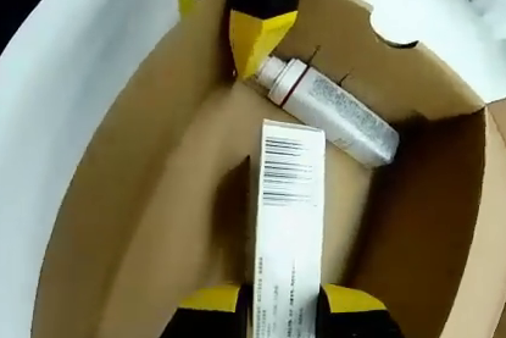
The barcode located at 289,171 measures 2.1 cm across.
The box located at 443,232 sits 11.2 cm from the camera.
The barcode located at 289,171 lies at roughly 10.5 cm from the camera.
